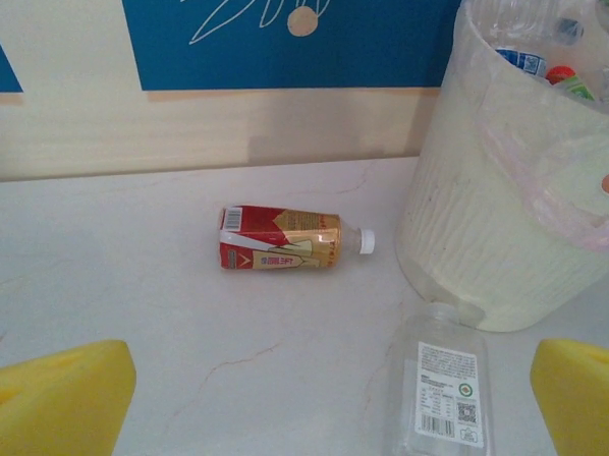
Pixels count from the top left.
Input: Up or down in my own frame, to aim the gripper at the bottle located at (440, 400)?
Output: down
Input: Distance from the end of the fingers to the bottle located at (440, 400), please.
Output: 31.7 cm
